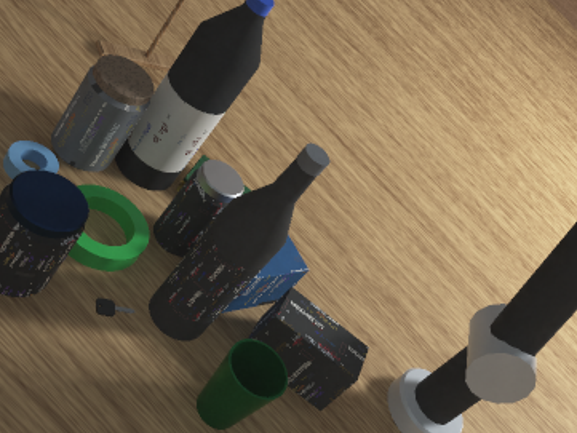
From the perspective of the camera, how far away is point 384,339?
1.16 metres

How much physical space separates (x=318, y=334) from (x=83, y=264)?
0.960 ft

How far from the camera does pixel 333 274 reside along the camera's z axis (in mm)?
1191

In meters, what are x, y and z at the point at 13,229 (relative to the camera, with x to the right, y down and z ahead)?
(-0.266, 0.013, 0.775)

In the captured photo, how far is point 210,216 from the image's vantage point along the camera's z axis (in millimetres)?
967

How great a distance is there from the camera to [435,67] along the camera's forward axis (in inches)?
79.50

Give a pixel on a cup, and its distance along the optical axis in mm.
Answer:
(253,373), 894 mm

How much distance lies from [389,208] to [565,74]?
166.4 centimetres

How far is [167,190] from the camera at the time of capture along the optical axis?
3.591 feet

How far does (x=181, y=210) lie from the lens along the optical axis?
97.4 cm

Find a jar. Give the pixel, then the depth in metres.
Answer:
(27, 234), 0.776 metres

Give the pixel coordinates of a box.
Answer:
(310,349)

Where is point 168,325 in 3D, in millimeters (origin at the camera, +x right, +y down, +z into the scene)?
(-140, 128, 919)

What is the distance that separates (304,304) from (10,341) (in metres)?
0.35

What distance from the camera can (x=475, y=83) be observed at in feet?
6.97

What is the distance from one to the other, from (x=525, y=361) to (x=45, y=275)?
1.864 ft

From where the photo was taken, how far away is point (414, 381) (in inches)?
42.52
